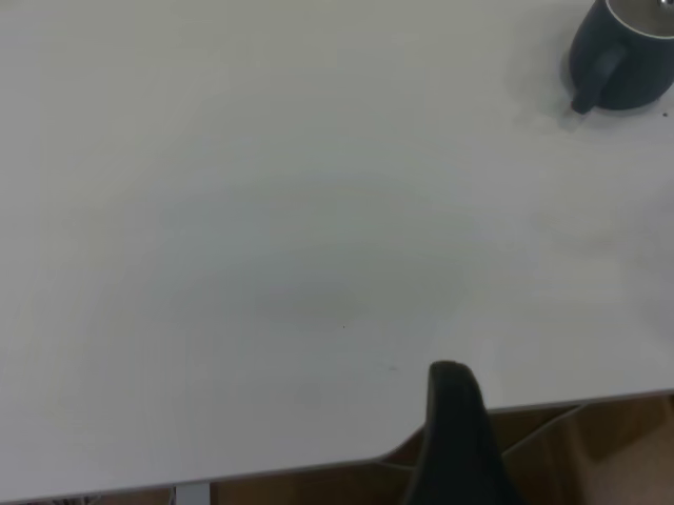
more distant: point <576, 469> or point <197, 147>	point <576, 469>
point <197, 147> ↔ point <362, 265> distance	172 millimeters
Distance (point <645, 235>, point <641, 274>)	34 millimeters
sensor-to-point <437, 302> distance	487 millimeters
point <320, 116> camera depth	552 millimeters
